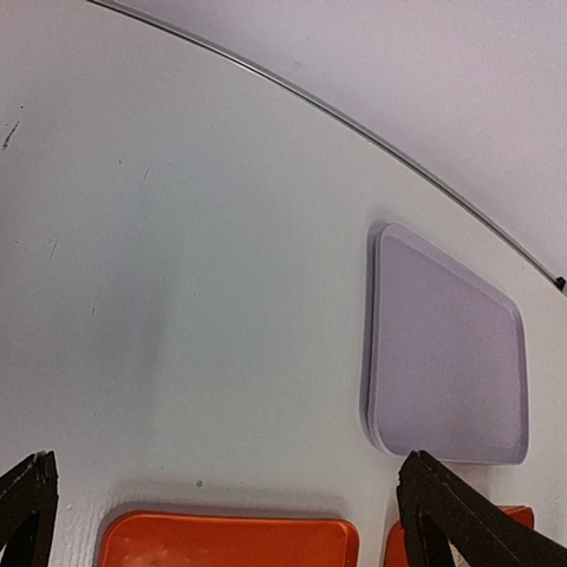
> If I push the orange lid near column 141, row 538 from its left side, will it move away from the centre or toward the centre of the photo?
toward the centre
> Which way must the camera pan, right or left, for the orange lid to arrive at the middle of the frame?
left
